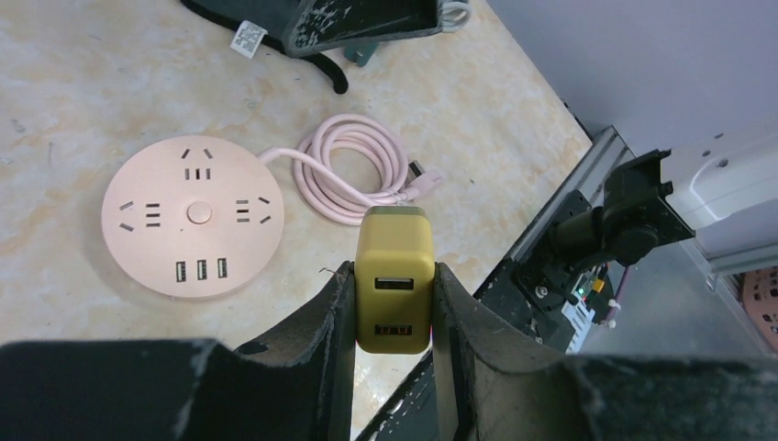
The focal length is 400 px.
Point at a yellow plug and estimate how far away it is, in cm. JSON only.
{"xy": [395, 257], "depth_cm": 12.4}
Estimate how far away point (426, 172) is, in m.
0.383
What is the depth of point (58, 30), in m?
0.287
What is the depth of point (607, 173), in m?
0.613
